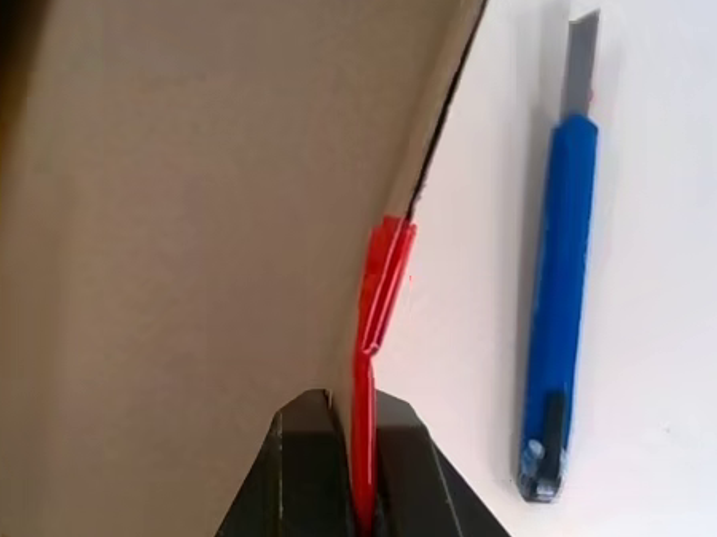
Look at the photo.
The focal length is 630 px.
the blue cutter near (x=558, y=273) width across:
1.5 cm
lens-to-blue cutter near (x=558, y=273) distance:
20.5 cm
